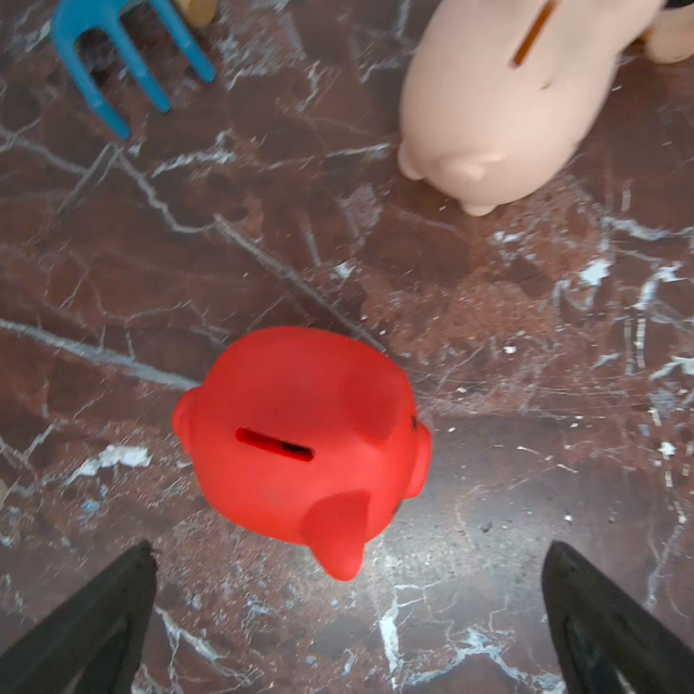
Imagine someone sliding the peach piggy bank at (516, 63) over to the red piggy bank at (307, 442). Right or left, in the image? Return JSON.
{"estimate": "left"}
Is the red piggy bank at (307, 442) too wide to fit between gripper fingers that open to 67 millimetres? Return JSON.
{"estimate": true}
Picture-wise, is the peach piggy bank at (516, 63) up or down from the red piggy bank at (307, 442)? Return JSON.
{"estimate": "up"}
